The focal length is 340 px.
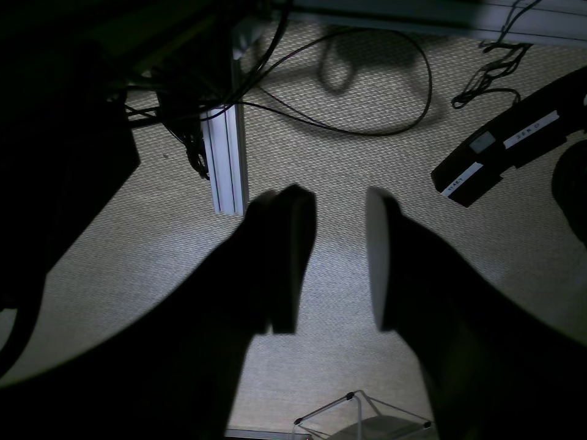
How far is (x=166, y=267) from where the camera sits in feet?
3.25

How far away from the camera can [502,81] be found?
0.62 m

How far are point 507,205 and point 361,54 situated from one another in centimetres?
50.8

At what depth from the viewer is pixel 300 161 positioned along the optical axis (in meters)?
0.77

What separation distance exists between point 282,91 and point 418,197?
0.40 meters

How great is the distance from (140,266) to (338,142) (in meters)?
0.66

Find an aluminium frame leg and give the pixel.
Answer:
(227,155)

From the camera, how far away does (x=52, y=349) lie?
1267mm

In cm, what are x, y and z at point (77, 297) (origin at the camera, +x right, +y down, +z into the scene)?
(-65.1, 23.8, 109.1)

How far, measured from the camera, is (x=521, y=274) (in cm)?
90.3

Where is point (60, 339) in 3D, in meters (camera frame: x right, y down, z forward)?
(-0.790, 0.410, 1.229)

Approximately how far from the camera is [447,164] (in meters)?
0.67

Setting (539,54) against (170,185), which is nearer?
(539,54)

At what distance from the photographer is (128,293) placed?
106.7cm

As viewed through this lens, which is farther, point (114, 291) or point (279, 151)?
point (114, 291)

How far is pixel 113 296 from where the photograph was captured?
3.538 ft

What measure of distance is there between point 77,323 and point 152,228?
1.730ft

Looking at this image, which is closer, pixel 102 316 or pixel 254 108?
pixel 254 108

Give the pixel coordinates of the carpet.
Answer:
[334, 366]

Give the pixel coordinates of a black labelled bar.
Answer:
[539,129]
